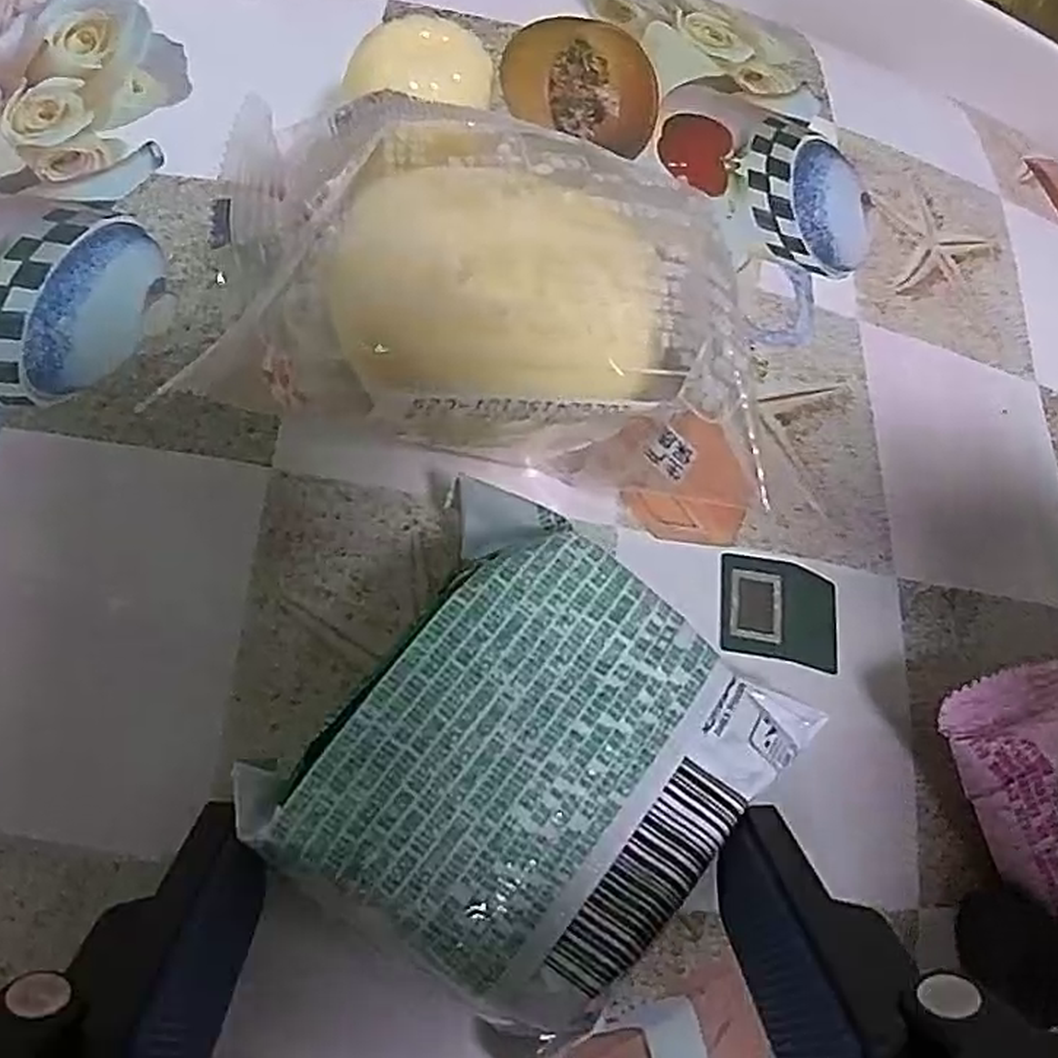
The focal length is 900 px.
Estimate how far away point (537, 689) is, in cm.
11.5
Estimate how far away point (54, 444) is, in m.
0.139
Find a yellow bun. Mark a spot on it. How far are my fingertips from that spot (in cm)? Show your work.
Where the fingertips would meet: pixel (481, 827), depth ≈ 13.1 cm
Yellow bun: pixel (507, 285), depth ≈ 12.0 cm
Forward = object depth − fingertip depth = 12.0 − 13.1 = -1.1 cm
Right of the fingertips ≈ 0.4 cm
Down from the fingertips ≈ -7.8 cm
Straight-line distance = √(forward² + right² + down²) = √((-1.1)² + 0.4² + (-7.8)²) = 7.9 cm
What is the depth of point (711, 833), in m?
0.111
